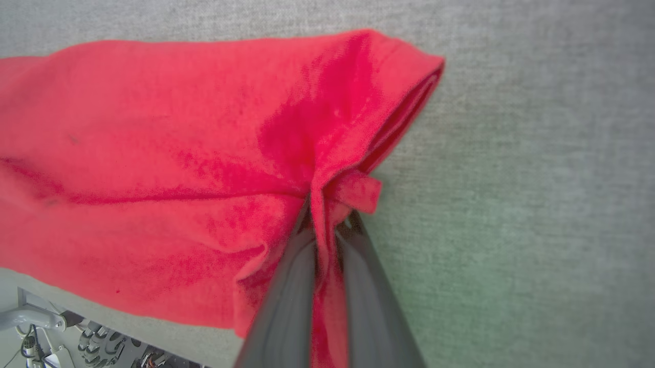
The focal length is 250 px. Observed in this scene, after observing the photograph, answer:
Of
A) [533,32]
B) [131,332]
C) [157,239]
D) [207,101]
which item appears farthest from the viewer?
[131,332]

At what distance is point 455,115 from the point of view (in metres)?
0.083

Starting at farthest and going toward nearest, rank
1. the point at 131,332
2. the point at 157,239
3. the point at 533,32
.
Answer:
the point at 131,332
the point at 157,239
the point at 533,32

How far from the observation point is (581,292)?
79 millimetres

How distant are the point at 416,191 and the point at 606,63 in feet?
0.221

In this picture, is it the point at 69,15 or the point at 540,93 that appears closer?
the point at 540,93

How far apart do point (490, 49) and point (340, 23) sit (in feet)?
0.165

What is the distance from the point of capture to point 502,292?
85 millimetres

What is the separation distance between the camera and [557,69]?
0.074m

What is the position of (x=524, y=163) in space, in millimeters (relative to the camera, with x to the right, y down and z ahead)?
(63, -6, 79)

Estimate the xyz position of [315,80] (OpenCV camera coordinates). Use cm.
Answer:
(-0.4, -3.5, 8.7)

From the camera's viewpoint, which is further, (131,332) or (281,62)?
(131,332)

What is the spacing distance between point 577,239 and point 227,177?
0.129 meters

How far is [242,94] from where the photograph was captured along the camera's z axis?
0.318 feet

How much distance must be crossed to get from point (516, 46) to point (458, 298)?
86mm

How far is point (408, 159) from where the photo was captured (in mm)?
88

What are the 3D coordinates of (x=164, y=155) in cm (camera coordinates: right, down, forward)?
(-7.6, -1.2, 11.5)

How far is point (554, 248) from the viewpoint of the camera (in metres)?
0.079

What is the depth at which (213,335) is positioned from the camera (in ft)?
0.459

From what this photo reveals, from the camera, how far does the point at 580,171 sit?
0.246ft

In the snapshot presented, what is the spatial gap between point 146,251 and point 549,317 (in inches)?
7.02

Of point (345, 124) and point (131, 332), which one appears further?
point (131, 332)
